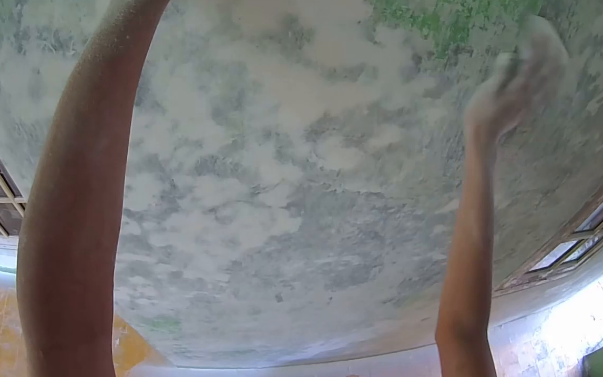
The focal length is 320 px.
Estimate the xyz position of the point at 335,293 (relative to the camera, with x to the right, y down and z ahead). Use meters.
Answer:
(0.086, 0.263, 0.783)

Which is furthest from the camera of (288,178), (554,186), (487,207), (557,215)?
(557,215)

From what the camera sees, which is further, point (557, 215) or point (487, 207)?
point (557, 215)

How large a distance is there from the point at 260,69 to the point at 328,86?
0.07 m

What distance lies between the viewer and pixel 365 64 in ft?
1.03

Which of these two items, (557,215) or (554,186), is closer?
(554,186)

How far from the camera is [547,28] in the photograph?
270 millimetres

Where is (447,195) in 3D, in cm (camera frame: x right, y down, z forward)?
(25.0, 1.0, 51.5)

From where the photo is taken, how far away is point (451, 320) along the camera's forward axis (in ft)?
1.14

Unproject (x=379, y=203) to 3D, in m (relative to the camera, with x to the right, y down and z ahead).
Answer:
(0.126, 0.023, 0.509)

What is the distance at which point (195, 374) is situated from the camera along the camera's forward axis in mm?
1473

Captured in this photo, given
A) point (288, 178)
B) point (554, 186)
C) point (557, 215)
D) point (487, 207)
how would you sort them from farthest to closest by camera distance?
point (557, 215), point (554, 186), point (288, 178), point (487, 207)

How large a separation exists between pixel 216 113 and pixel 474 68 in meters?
0.30

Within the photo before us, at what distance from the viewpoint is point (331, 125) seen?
1.230 feet

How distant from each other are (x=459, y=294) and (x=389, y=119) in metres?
0.23

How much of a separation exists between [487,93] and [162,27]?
1.165 feet

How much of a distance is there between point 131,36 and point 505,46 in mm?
377

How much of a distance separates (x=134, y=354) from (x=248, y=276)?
1362mm

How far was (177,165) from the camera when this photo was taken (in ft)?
1.27

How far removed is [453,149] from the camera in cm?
43.2

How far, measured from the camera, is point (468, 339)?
31.6 cm

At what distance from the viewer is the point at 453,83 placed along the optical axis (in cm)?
34.1
